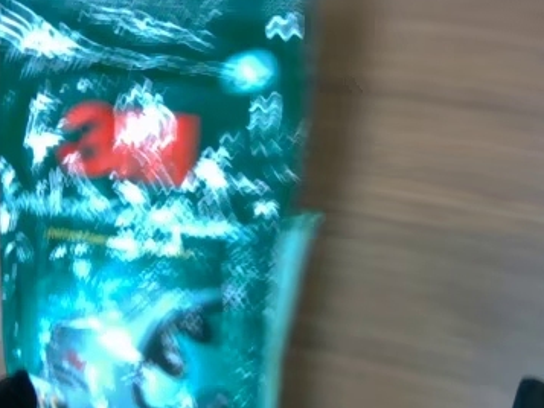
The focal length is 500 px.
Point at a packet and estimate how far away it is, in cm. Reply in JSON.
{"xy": [153, 52], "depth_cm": 19.3}
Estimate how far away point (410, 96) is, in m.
0.22
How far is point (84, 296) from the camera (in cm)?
21.1
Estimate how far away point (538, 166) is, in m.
0.22
